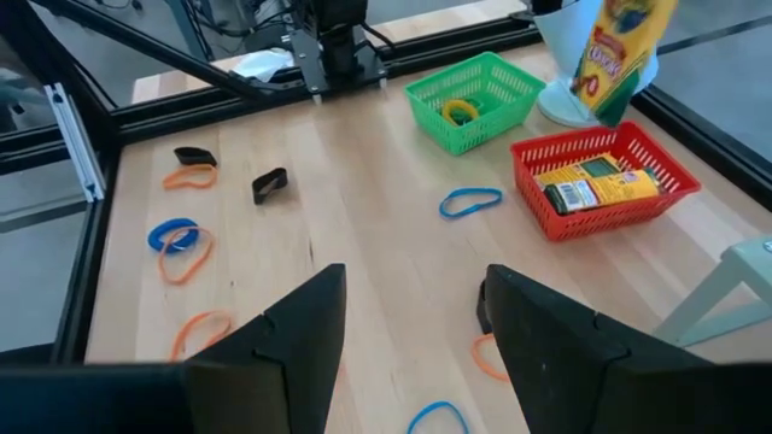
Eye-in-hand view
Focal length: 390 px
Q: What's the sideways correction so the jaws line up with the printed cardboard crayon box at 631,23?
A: Right by 164 mm
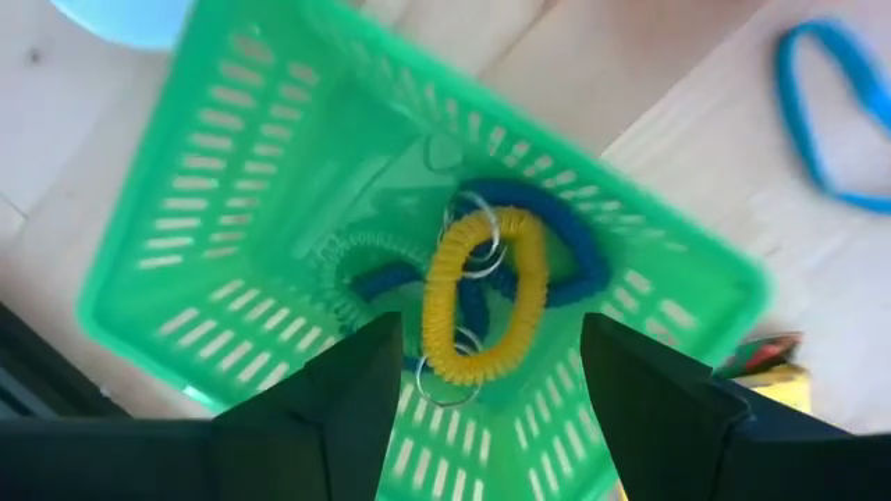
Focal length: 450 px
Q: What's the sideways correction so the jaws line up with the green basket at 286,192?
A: Left by 71 mm
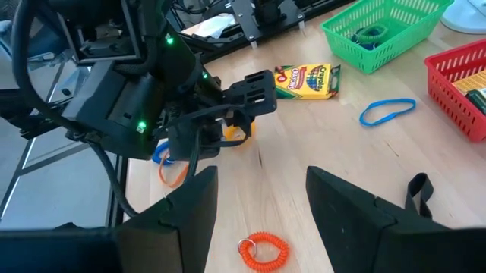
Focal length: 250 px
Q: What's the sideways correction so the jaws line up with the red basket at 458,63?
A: Right by 265 mm
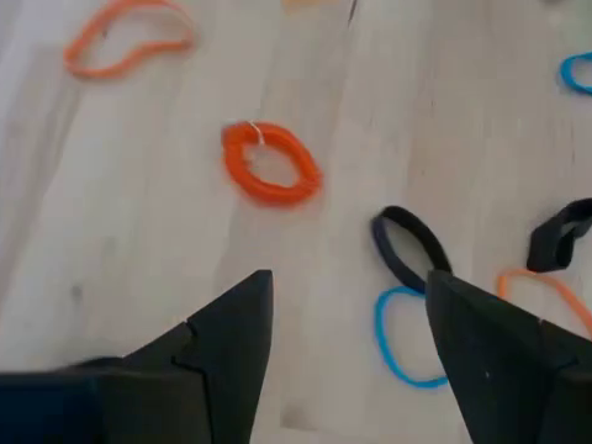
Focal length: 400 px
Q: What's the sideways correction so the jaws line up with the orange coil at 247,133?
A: Left by 50 mm
